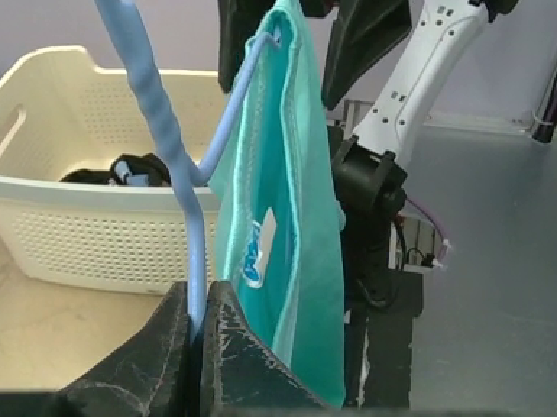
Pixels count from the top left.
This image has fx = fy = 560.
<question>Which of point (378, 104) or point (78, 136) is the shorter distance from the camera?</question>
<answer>point (378, 104)</answer>
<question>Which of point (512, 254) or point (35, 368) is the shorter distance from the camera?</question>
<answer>point (35, 368)</answer>
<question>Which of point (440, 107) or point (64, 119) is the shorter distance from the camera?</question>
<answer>point (64, 119)</answer>
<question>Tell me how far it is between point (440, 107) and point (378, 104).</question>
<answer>33.9 centimetres</answer>
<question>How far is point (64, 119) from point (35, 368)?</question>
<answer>35.4 centimetres</answer>
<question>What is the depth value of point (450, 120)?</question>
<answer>92.2 centimetres</answer>
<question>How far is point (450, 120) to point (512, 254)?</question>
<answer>27.2 centimetres</answer>
